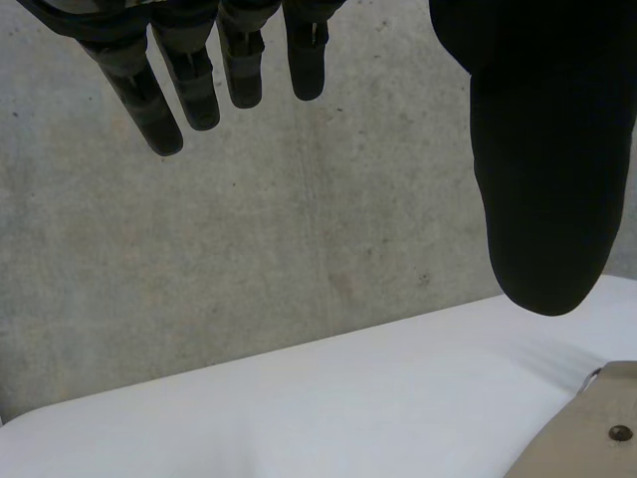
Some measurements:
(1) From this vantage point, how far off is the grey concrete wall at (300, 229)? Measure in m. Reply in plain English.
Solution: The grey concrete wall at (300, 229) has a depth from the camera of 0.73 metres.
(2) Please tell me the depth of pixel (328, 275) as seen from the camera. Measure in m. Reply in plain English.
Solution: The distance from the camera to pixel (328, 275) is 0.75 metres.
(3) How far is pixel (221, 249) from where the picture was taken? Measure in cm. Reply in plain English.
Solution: The distance between the lens and pixel (221, 249) is 70 centimetres.
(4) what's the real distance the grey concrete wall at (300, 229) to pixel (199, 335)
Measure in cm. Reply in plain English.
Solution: Measured in 3D, the distance from the grey concrete wall at (300, 229) to pixel (199, 335) is 26 centimetres.
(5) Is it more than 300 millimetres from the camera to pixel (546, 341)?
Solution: yes
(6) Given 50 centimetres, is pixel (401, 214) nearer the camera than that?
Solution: no
